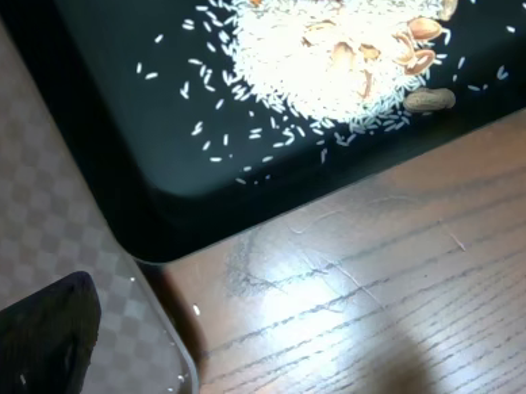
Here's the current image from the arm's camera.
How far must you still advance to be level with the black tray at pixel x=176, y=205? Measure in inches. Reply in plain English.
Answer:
That'd be 6.1 inches.
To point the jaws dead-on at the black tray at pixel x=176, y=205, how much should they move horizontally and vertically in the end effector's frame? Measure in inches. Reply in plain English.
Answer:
Shift 3.1 inches to the left and 2.8 inches down.
